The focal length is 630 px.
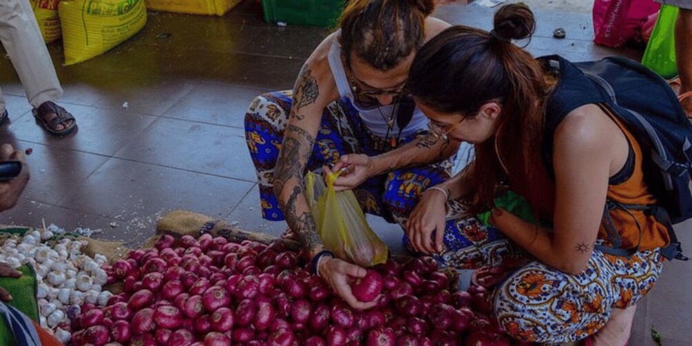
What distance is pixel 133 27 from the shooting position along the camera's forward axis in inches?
173

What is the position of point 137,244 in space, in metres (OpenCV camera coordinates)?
(-0.84, 0.29, 2.53)

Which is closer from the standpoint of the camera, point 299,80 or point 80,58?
point 299,80

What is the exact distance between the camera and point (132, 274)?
2.16m

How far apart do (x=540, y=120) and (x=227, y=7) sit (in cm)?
371

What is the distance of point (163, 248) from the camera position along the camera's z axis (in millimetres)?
2311

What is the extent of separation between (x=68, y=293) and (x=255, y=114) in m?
0.86

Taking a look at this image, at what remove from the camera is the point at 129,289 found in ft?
6.91

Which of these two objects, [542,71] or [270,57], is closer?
[542,71]

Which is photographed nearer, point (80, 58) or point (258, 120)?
point (258, 120)

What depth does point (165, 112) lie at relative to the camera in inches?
139

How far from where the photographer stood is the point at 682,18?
2.90 metres

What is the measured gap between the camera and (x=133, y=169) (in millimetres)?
3027

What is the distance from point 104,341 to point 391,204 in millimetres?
970

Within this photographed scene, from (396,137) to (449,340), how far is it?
708 mm

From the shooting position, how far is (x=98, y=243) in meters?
2.42

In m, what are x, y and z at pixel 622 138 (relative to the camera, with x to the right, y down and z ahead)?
(0.65, -0.08, 1.47)

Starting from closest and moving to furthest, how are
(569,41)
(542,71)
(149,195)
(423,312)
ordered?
(542,71)
(423,312)
(149,195)
(569,41)

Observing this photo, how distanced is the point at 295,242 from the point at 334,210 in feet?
1.19

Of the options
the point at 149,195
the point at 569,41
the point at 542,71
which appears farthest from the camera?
the point at 569,41

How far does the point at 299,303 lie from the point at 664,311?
1177 mm

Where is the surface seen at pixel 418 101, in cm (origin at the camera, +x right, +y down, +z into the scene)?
(18, -17, 152)

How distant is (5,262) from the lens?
1929 mm
